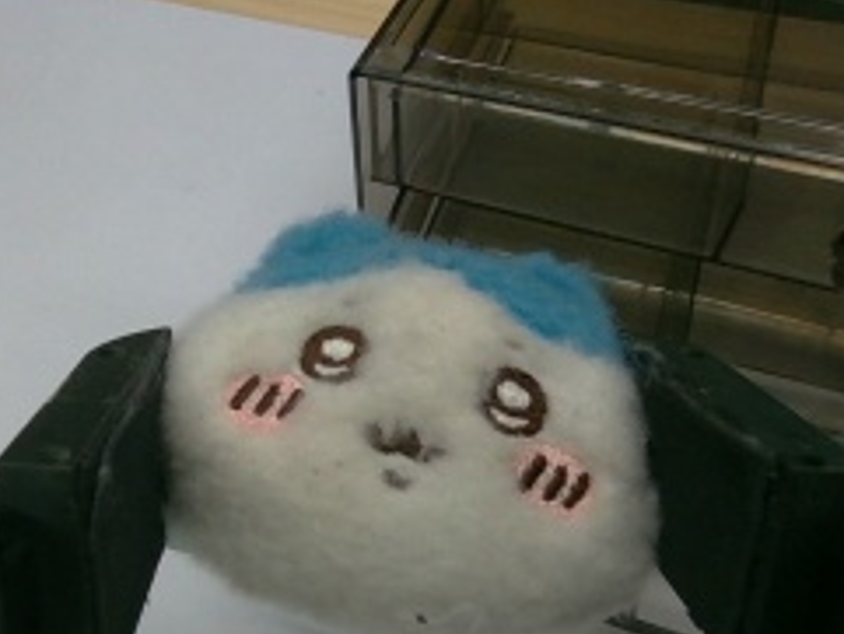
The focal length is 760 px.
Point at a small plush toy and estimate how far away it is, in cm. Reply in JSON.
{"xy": [414, 495], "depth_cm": 6.9}
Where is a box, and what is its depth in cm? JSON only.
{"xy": [583, 99], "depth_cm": 14.7}
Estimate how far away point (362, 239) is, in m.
0.085
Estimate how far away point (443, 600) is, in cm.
7.0
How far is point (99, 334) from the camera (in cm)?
25.7
